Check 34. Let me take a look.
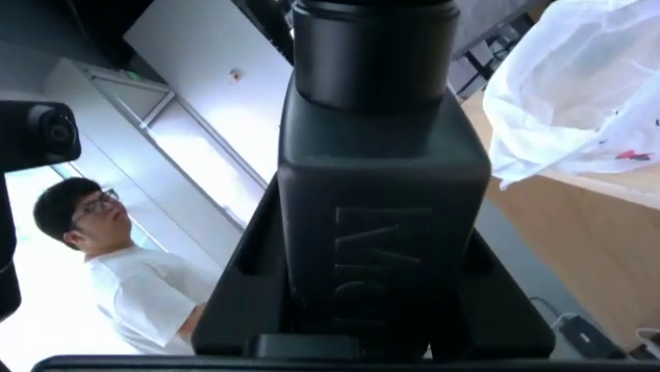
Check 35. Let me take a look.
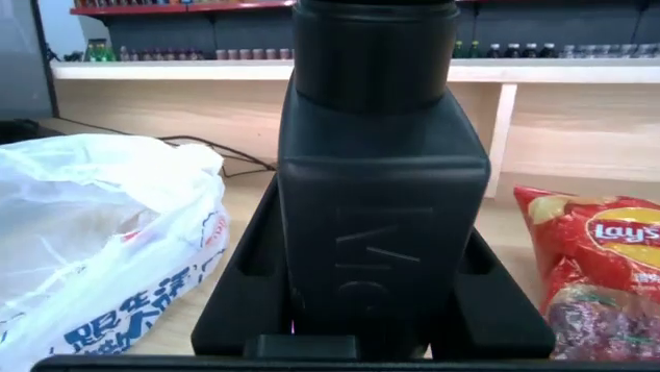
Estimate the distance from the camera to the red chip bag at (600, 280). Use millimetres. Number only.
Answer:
243
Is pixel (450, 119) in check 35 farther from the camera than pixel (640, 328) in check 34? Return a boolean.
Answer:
False
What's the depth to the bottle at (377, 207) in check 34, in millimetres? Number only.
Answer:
60
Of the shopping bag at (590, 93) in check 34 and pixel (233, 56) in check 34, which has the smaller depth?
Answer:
shopping bag at (590, 93) in check 34
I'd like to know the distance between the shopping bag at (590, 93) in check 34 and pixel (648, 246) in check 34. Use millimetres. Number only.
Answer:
869
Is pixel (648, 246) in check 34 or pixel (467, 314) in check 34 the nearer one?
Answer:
pixel (467, 314) in check 34
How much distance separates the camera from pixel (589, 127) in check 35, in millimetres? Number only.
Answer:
509
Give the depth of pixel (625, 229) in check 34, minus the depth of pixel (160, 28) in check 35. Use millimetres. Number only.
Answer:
-920
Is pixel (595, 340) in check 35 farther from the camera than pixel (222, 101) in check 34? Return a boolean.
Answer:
False
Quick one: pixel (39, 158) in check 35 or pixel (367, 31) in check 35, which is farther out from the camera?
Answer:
pixel (39, 158) in check 35
